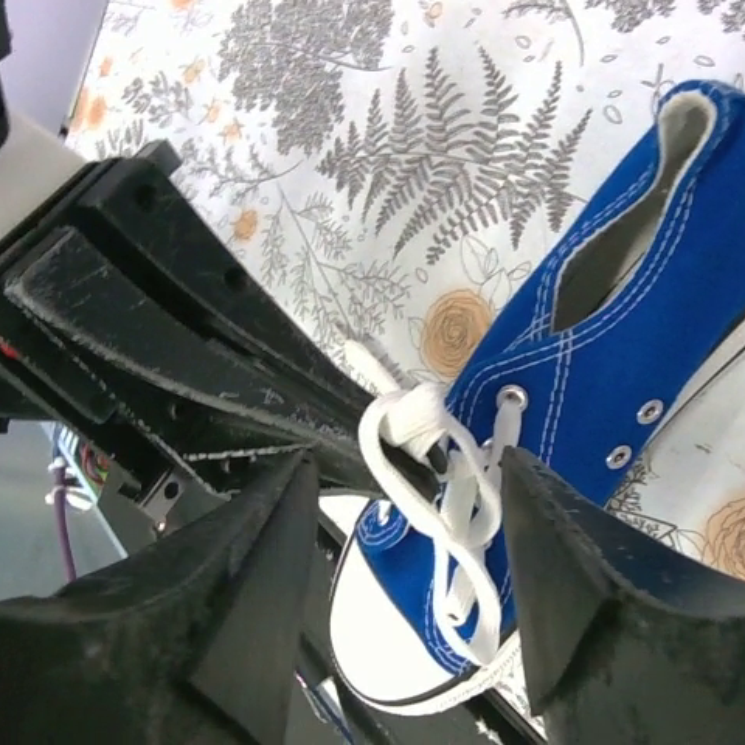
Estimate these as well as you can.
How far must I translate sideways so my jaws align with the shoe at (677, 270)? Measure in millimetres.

right: 72

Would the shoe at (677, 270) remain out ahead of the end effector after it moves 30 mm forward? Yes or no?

Yes.

